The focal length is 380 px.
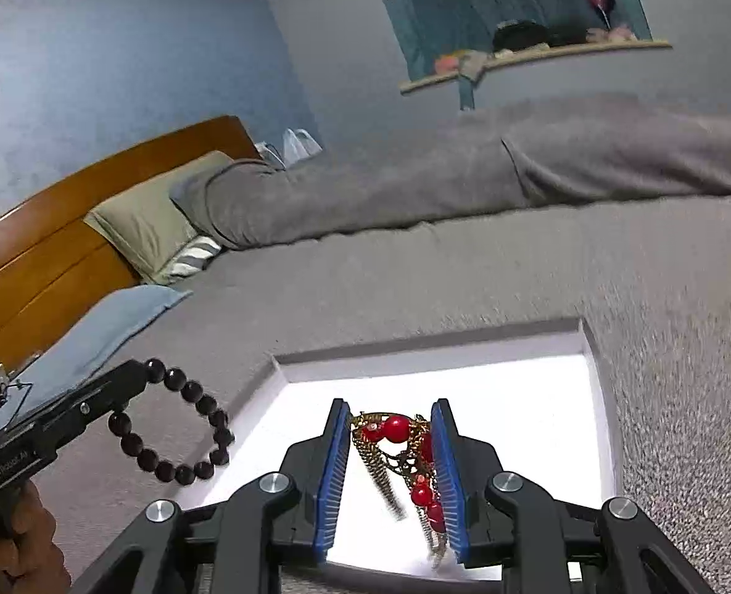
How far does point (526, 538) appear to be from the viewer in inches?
2.22

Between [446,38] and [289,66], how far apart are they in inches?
40.57

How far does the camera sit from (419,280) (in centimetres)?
48.8

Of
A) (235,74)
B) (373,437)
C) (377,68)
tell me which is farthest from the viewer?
(377,68)

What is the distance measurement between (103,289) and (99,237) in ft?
0.642

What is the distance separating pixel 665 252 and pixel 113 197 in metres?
1.572

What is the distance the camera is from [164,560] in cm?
5.3

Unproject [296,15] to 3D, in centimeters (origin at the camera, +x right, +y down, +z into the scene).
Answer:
(-48.6, -188.2, 199.3)

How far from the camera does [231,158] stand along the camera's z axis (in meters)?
1.673

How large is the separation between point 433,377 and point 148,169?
154.8 cm

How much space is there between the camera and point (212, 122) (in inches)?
64.79

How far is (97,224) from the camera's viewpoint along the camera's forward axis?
1.122 metres

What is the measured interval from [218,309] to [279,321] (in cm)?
22.2

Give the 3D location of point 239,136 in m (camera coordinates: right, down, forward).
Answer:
(-0.650, -0.822, 1.745)

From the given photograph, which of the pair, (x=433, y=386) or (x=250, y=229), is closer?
(x=433, y=386)

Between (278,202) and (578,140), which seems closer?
(578,140)

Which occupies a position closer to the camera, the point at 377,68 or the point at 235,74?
the point at 235,74

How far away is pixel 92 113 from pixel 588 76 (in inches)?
94.05

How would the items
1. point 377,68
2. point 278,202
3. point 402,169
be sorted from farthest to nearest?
point 377,68 > point 278,202 > point 402,169

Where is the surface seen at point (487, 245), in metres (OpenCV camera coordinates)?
(0.168, -0.074, 0.507)

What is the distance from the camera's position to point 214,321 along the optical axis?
0.648 meters

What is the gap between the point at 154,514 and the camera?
6.3 centimetres

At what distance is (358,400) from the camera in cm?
31.4
